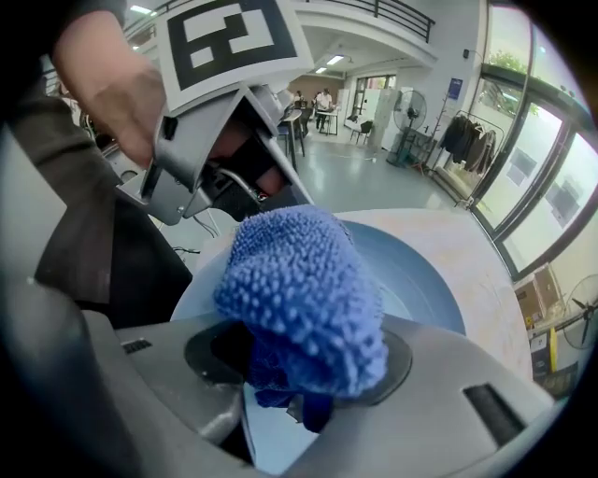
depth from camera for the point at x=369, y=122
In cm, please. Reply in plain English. Seen from the camera, the point at x=369, y=122 lies at a depth of 318.1 cm.
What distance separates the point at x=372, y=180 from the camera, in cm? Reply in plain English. Along the camera's viewing axis, the point at x=372, y=180 is 176.9 cm out.
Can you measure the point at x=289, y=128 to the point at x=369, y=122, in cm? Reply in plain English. Taking depth into account, the point at x=289, y=128 and the point at x=369, y=122 are 398.0 cm apart.
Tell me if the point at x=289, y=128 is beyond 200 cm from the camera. no
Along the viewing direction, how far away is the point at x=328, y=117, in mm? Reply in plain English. The camera sees the point at x=328, y=117 at a depth of 3769 mm.
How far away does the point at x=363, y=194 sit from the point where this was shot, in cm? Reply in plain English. The point at x=363, y=194 has a depth from the camera of 153.9 cm.
